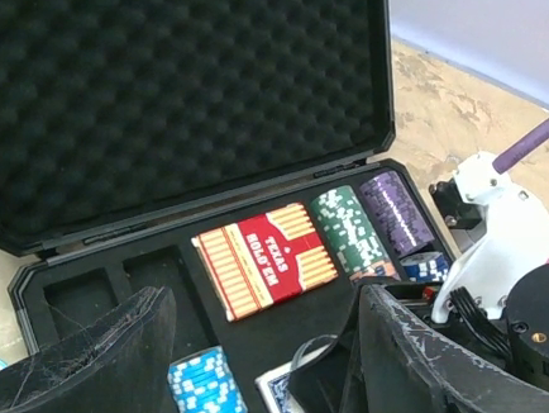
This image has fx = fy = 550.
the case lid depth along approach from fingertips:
10 inches
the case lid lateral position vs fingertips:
3 inches to the left
